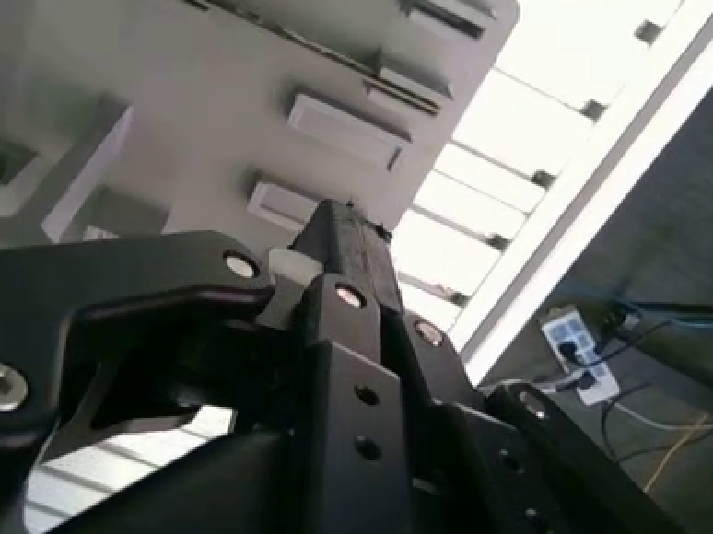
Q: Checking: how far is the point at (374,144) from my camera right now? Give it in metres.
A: 0.342 m from the camera.
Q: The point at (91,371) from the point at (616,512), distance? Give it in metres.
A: 0.075 m or so.
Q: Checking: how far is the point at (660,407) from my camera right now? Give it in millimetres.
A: 1535 mm from the camera.
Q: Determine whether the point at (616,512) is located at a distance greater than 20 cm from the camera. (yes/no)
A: no
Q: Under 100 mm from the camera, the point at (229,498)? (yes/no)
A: yes
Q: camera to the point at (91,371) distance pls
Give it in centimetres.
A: 9.3 cm.
